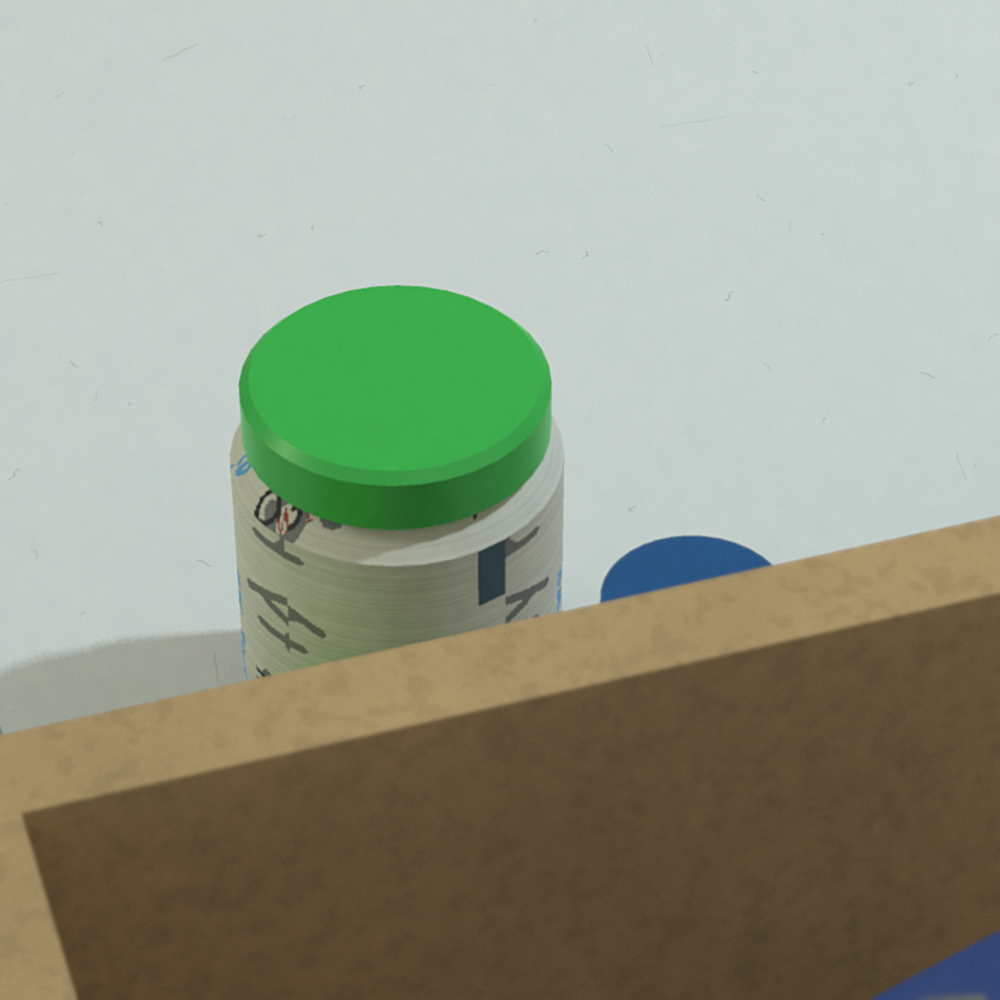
dist the jar at (392, 478) to the surface at (353, 17): 12 inches
distant one of the surface at (571, 535), the jar at (392, 478): the surface at (571, 535)
nearer the camera, the surface at (353, 17) or the surface at (775, 945): the surface at (775, 945)
the surface at (538, 422) vs the surface at (189, 968) nearer: the surface at (189, 968)
depth margin the surface at (386, 561) over the surface at (546, 827): 9 inches
